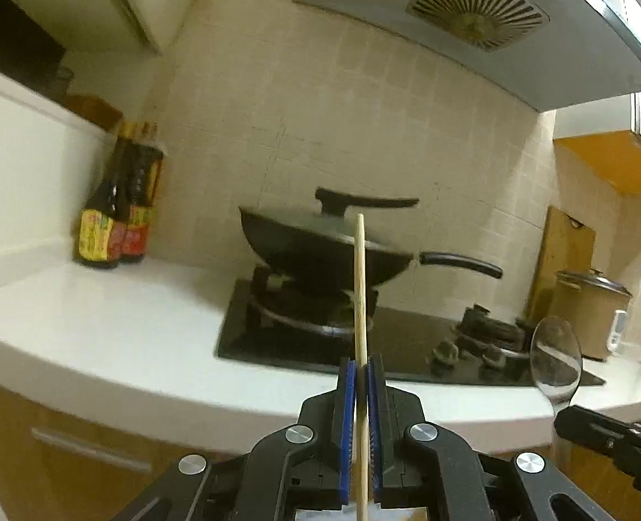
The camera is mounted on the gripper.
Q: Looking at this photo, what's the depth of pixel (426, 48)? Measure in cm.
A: 84.0 centimeters
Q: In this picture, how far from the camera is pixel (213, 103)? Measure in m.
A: 0.765 meters
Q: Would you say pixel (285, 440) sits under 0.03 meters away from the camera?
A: no
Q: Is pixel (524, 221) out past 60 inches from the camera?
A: no
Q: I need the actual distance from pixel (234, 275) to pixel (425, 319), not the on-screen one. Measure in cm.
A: 46.8 centimeters
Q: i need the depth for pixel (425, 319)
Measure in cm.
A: 77.2 centimeters
